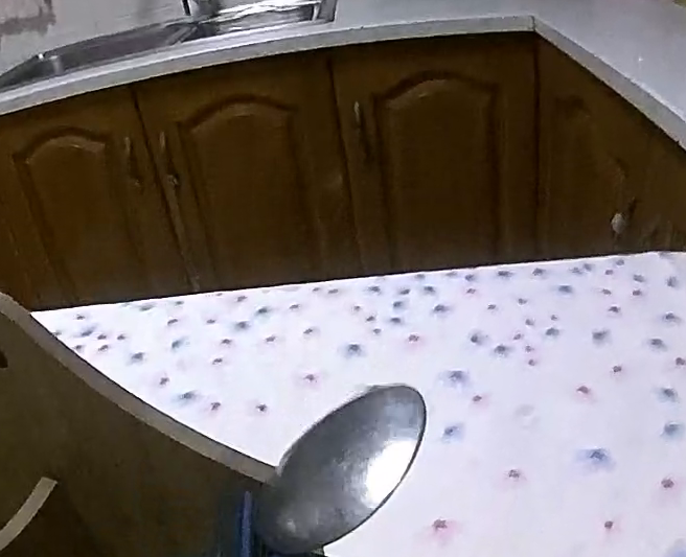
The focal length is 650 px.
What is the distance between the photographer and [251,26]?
1.197 m

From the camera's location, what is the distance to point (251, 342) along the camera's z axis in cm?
40.5

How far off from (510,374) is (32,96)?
105.9cm

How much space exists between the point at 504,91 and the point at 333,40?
0.308 metres

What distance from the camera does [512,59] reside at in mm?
1046

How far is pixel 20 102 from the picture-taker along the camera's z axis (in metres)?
1.077

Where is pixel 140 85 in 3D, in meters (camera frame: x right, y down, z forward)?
(-0.350, -0.352, 1.078)

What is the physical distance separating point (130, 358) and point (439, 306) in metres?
0.206

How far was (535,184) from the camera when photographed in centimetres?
117.1

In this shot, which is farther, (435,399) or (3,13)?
(3,13)

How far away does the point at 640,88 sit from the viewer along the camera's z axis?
621mm

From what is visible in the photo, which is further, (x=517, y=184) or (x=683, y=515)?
(x=517, y=184)

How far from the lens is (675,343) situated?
351 mm

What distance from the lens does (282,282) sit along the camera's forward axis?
4.246 ft

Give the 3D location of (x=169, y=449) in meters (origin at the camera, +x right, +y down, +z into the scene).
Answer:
(-0.035, 0.035, 0.126)

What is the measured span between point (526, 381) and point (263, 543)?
0.887ft

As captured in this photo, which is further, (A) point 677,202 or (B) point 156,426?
(A) point 677,202
